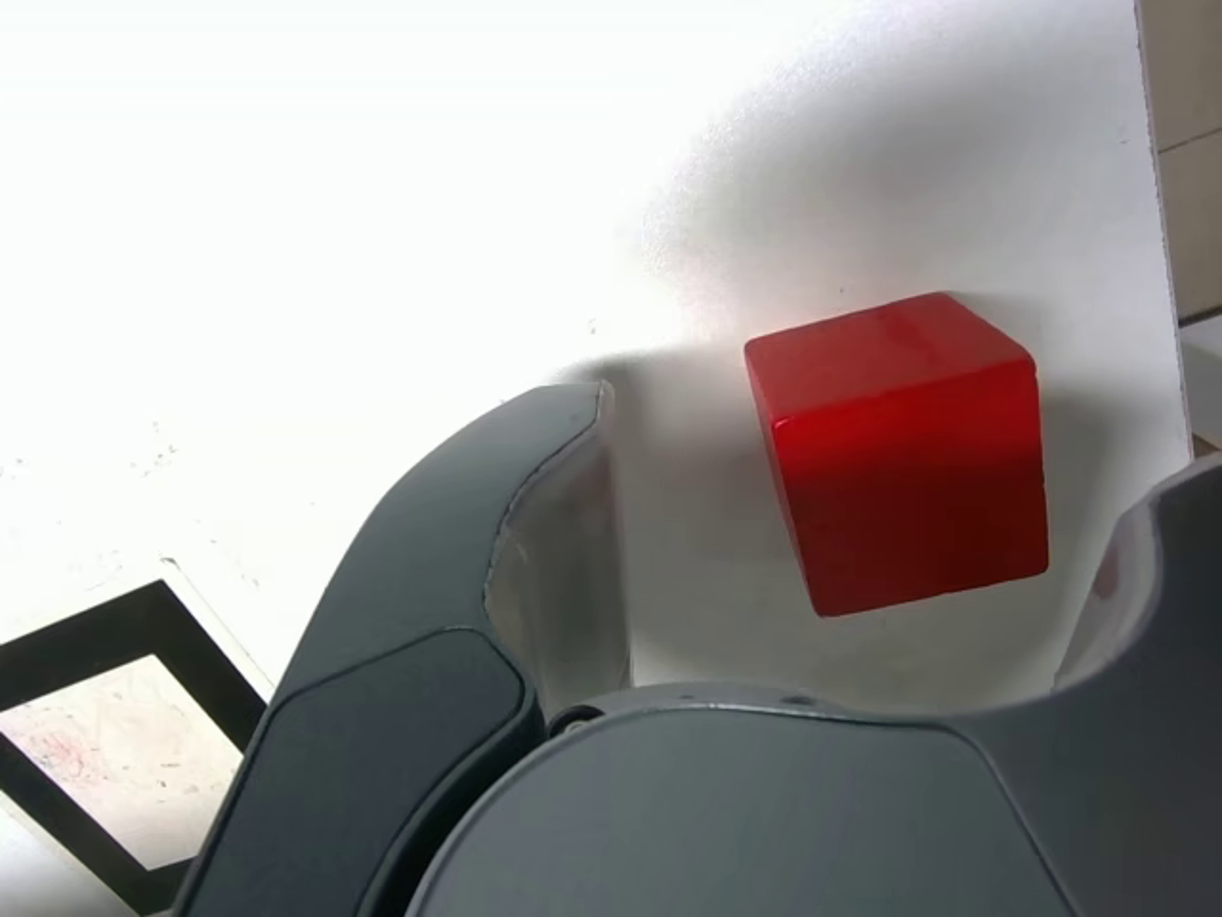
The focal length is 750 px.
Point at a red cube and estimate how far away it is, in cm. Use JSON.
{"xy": [902, 405], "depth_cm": 11.2}
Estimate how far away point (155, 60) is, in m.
0.134
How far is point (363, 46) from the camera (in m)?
0.131
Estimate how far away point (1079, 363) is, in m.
0.149
